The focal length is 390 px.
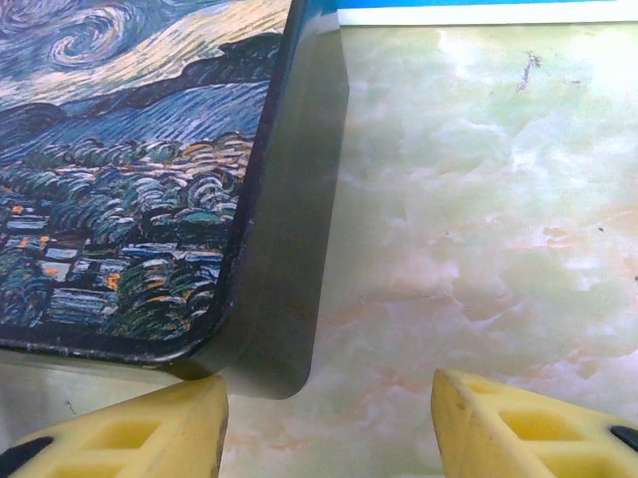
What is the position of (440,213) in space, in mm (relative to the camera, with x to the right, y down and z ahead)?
(52, -11, 171)

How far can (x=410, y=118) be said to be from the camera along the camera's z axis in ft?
0.654

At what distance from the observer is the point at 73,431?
66 millimetres

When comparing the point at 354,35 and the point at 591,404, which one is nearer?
the point at 591,404

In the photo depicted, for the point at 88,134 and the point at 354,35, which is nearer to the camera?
the point at 88,134

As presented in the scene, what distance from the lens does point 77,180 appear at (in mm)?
100

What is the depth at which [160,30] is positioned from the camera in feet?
0.408

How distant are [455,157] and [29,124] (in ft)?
0.542

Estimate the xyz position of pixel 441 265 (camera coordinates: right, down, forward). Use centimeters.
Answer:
(4.9, 1.1, 16.0)

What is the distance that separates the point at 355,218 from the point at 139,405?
12.3cm

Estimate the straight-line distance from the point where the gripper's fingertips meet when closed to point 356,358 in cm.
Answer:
5.9

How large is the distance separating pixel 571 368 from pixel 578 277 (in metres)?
0.035

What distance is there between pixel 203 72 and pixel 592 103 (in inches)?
7.02

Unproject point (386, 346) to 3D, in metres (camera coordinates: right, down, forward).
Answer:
(0.025, 0.041, 0.150)

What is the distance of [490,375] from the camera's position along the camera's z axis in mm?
138

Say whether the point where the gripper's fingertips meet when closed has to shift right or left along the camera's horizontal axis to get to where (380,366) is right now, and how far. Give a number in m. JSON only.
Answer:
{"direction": "right", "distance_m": 0.020}

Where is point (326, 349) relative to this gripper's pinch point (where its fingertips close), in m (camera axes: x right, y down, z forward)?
(0.000, 0.007, 0.060)

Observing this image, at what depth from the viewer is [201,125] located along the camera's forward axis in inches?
3.95

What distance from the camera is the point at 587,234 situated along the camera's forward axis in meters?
0.154

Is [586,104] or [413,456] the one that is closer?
[413,456]

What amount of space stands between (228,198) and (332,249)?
0.295 ft

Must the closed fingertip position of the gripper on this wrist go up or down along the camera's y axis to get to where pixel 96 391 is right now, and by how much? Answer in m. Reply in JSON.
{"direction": "down", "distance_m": 0.028}

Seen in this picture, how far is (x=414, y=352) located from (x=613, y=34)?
0.195m

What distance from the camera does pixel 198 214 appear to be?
0.286ft

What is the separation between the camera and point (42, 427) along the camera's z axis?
0.161 m

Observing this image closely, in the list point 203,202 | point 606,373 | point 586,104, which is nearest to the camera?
point 203,202

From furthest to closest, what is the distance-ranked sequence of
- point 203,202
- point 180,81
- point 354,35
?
point 354,35 → point 180,81 → point 203,202
